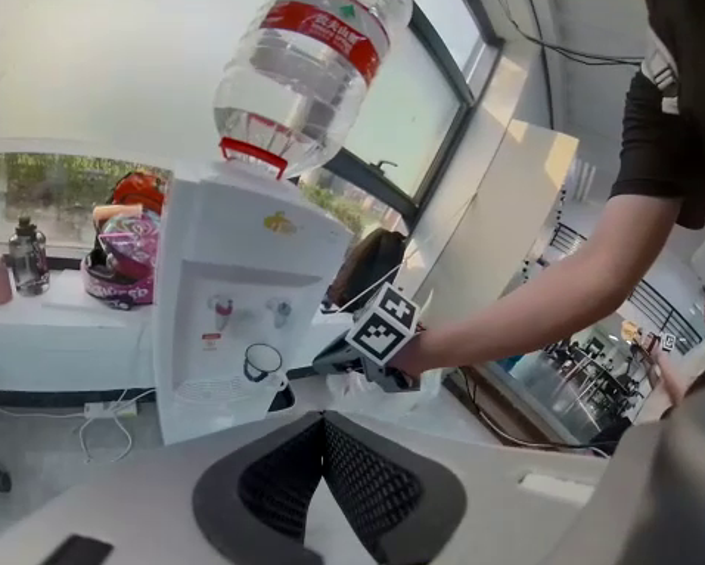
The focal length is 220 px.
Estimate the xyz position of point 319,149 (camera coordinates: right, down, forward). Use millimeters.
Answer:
(-51, -221, 339)

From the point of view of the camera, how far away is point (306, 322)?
473 mm

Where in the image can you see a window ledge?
(15, 307)

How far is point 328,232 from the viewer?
364 millimetres

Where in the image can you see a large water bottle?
(306, 58)

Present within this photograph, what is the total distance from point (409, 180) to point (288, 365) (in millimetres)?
1255

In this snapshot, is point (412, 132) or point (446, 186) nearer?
point (412, 132)

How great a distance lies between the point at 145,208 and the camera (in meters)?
0.466

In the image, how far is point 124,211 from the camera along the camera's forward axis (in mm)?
417

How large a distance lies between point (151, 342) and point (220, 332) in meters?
0.388

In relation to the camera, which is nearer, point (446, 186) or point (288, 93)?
point (288, 93)

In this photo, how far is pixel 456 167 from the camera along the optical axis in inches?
51.46

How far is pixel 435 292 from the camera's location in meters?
1.350

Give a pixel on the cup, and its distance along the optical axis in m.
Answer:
[264, 360], 0.456 m

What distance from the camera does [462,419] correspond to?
1460mm

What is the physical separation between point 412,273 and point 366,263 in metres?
0.442

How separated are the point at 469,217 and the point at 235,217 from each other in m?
1.335

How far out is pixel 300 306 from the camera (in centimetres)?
43.8

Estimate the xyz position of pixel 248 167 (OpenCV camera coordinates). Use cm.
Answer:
(-15.6, -18.1, 30.3)

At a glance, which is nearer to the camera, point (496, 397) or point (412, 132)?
point (412, 132)
